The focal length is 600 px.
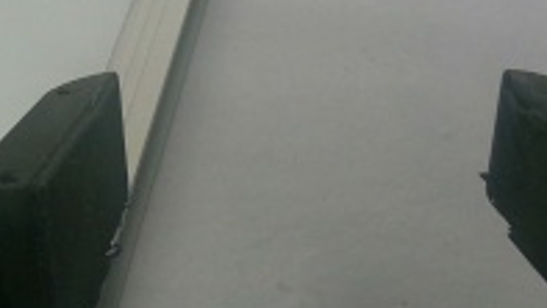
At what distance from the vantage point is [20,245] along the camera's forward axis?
70 mm

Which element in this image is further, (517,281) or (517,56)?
(517,56)

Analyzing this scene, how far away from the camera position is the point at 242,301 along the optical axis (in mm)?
134

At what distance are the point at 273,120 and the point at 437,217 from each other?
4.7 cm

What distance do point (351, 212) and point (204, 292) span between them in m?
0.039

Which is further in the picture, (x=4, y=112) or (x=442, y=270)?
(x=4, y=112)

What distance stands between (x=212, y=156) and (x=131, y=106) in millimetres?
23

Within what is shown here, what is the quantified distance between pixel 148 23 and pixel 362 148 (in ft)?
0.215

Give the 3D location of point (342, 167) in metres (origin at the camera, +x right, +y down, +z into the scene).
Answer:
(0.017, 0.003, 0.149)

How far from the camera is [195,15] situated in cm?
17.0

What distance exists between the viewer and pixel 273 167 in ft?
0.488

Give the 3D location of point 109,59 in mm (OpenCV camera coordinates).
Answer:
(-43, -25, 156)

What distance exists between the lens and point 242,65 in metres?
0.163

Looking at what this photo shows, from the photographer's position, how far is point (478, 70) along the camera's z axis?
162 mm

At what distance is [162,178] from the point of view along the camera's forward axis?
14.8 cm

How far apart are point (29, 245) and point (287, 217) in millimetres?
80

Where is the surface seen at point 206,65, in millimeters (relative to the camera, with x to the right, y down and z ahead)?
(-18, -24, 164)

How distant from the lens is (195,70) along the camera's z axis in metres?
0.163

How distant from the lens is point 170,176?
0.148 meters

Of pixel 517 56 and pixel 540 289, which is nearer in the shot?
pixel 540 289

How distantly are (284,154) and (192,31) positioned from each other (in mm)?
46
